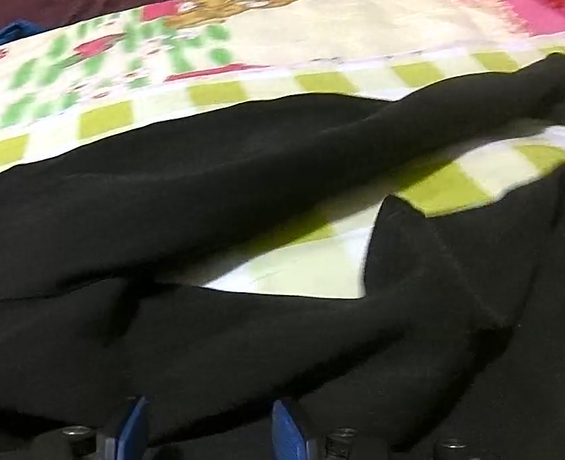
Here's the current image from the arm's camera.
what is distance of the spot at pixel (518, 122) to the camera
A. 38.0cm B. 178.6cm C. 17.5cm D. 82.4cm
A
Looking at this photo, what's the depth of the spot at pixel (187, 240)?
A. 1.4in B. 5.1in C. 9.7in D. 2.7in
C
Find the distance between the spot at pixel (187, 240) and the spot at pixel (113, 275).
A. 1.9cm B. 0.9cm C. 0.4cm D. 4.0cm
D
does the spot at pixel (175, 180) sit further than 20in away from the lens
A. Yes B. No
B
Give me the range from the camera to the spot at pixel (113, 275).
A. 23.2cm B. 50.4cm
A
